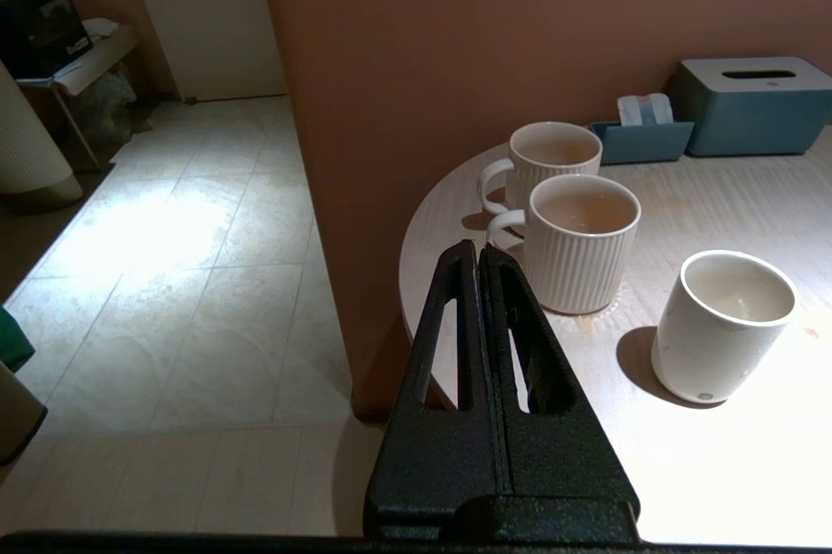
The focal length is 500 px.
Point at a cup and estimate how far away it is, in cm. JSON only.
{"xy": [720, 327], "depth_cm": 32.7}
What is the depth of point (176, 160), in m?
2.134
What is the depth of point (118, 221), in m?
1.820
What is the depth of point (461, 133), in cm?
75.0
